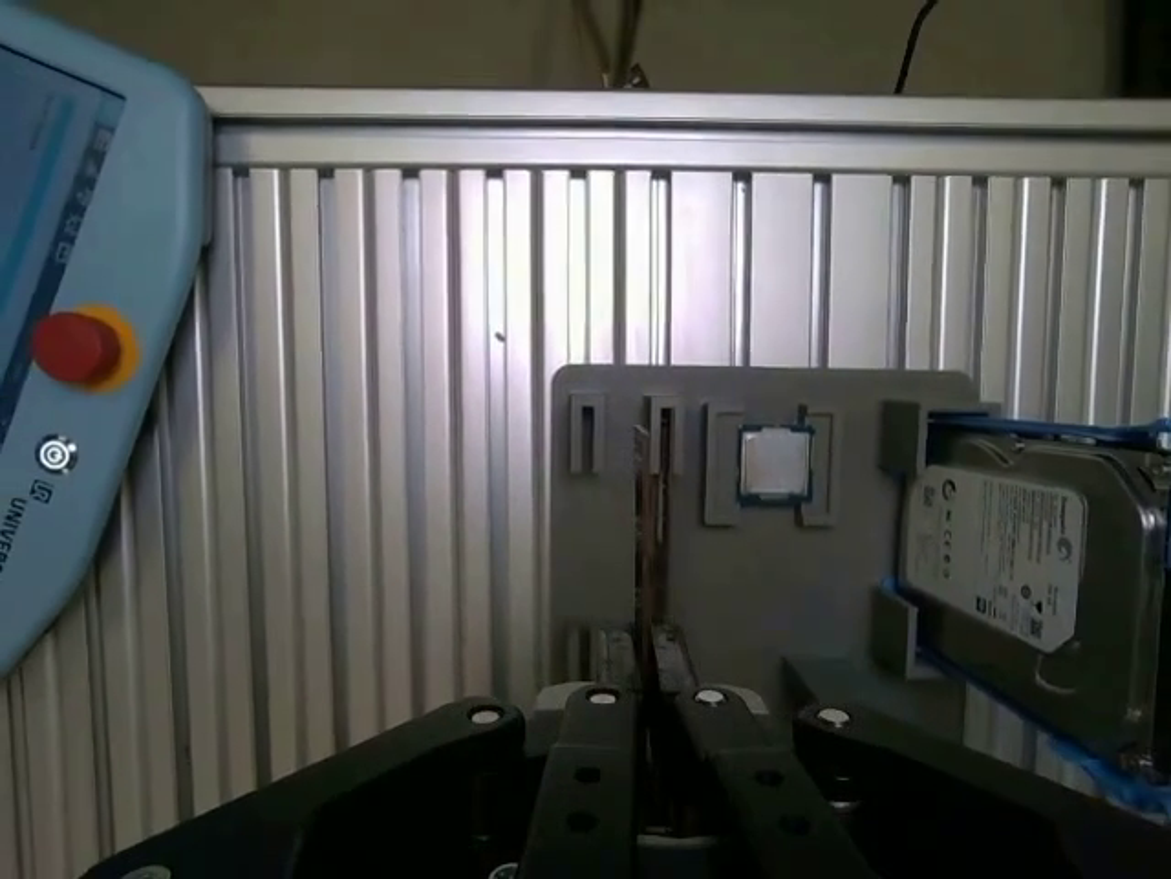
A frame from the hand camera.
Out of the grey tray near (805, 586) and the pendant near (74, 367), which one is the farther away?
The grey tray.

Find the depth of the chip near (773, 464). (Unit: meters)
Around 0.338 m.

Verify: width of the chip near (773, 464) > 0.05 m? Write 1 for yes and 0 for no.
0

